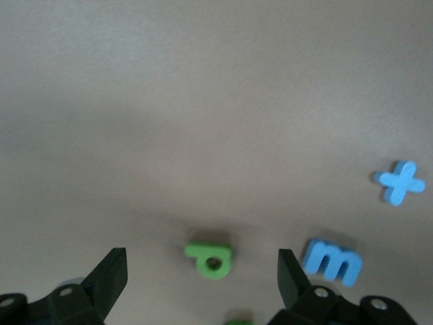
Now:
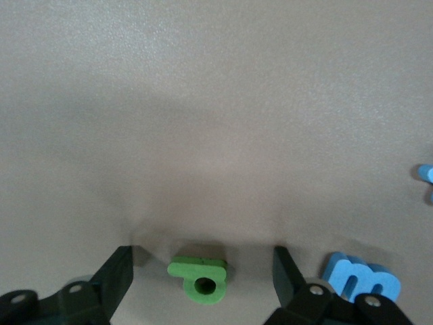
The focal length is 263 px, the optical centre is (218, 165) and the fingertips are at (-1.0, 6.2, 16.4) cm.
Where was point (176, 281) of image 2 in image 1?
[191, 260]
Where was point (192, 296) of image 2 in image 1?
[203, 273]
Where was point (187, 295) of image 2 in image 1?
[199, 272]
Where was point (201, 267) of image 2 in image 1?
[211, 249]
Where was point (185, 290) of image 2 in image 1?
[197, 268]
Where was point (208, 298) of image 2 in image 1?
[216, 273]
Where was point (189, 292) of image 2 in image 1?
[201, 269]
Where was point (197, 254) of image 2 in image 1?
[207, 239]
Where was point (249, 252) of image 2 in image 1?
[249, 237]
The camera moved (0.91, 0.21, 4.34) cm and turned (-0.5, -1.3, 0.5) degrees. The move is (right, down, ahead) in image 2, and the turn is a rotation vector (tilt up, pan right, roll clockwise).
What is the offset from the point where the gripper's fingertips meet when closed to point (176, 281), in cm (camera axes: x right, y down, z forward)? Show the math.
Same point in image 1: (191, 260)
Lens distortion: small
With the camera's turn undone = (191, 260) rotated by (0.5, 1.3, -0.5) degrees = (198, 257)
Disparity in y = 257 − 281 = -24 px
Pixels from centre = 257 − 165 = 92 px
Depth = (focal length × move down − pixels from centre × move ahead) / disparity = (263 × 0.21 − 92 × 4.34) / (-24) = (55.23 − 399.28) / (-24) = -344.05 / (-24) = 14.3 cm
Right of the camera = (x − centre x) × depth / focal length = (176 − 218) × 14.3 / 263 = -2.3 cm
Down from the camera = (y − centre y) × depth / focal length = (281 − 165) × 14.3 / 263 = 6.3 cm
Offset = (right, down, depth) − fingertips = (-2.3, 6.3, 14.3) − (-1.0, 6.2, 16.4) = (-1.3, 0.1, -2.1) cm
Between the fingers? yes
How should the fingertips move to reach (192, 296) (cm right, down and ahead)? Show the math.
Same point in image 1: (203, 273)
Lens distortion: small
With the camera's turn undone = (203, 273) rotated by (0.5, 1.3, -0.5) degrees = (210, 270)
Disparity in y = 270 − 296 = -26 px
Pixels from centre = 270 − 165 = 105 px
Depth = (focal length × move down − pixels from centre × move ahead) / disparity = (263 × 0.21 − 105 × 4.34) / (-26) = (55.23 − 455.7) / (-26) = -400.47 / (-26) = 15.4 cm
Right of the camera = (x − centre x) × depth / focal length = (192 − 218) × 15.4 / 263 = -1.5 cm
Down from the camera = (y − centre y) × depth / focal length = (296 − 165) × 15.4 / 263 = 7.7 cm
Offset = (right, down, depth) − fingertips = (-1.5, 7.7, 15.4) − (-1.0, 6.2, 16.4) = (-0.5, 1.5, -1.0) cm
Between the fingers? maybe
